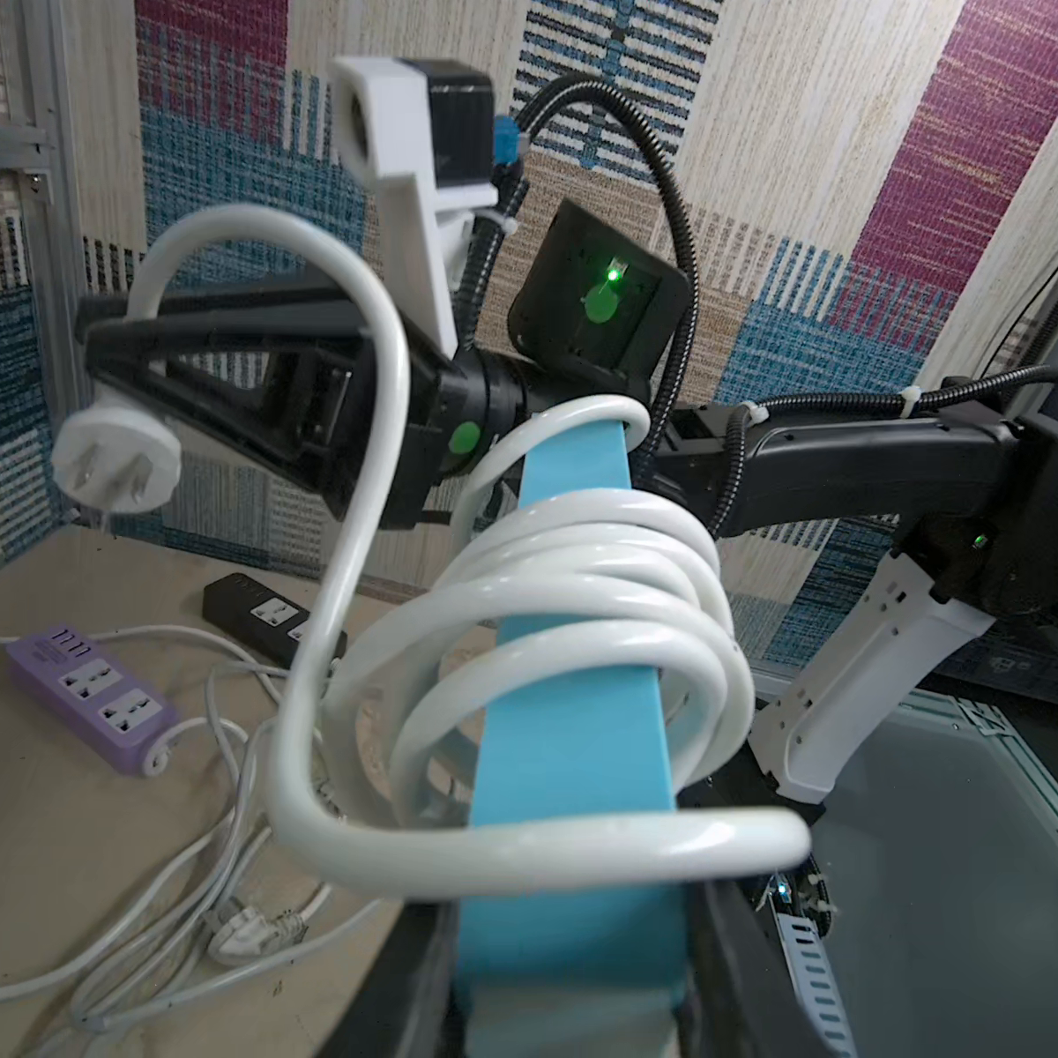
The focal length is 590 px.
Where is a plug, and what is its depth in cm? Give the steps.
Position in the image: (118, 459)
Endpoints: (90, 508), (146, 410)
Size in the image = sqrt((146 - 90)**2 + (508 - 410)**2) = 113 px
Actual size ~ 3.8 cm
Distance from the camera = focal length * actual size / size in the image = 590 * 3.8 / 113 = 19.8 cm
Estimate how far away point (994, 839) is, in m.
0.707
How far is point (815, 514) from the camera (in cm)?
34.9
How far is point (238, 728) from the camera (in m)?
0.531
